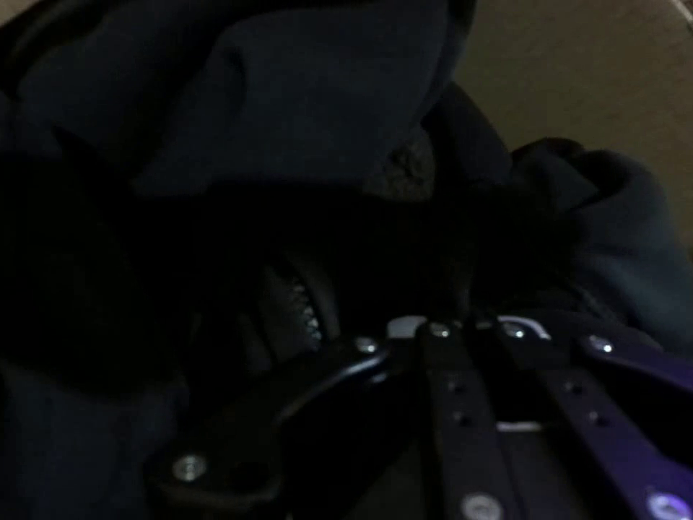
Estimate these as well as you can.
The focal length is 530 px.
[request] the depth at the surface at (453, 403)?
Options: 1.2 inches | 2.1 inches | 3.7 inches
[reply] 3.7 inches
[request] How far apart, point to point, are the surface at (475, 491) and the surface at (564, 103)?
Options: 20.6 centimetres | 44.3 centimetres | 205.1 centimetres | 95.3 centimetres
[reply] 20.6 centimetres
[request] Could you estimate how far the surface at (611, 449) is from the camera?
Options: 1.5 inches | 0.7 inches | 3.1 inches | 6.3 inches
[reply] 3.1 inches
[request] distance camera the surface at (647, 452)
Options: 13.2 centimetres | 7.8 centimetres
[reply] 7.8 centimetres
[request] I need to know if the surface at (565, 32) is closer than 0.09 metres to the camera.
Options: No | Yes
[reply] No
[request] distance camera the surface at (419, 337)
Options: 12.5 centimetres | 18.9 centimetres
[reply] 12.5 centimetres
